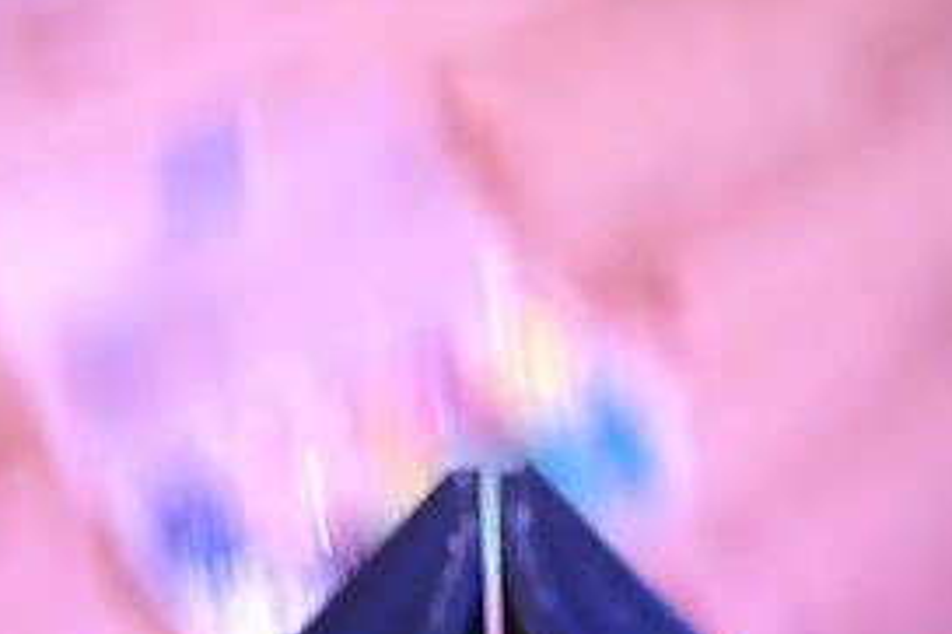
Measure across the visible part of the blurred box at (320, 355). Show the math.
Physical size ≈ 14.4 cm
Edges: (55, 455), (540, 273)
Size in the image = √((540 - 55)² + (455 - 273)²) = 518 px
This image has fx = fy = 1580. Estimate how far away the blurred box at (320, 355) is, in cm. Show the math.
Distance from the camera = focal length · physical size / size in the image = 1580 · 14.4 / 518 = 43.9 cm
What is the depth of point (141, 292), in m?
0.429
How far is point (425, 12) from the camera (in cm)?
55.6
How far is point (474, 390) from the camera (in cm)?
40.1
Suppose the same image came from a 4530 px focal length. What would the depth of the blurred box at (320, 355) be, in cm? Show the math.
Distance from the camera = focal length · physical size / size in the image = 4530 · 14.4 / 518 = 125.9 cm
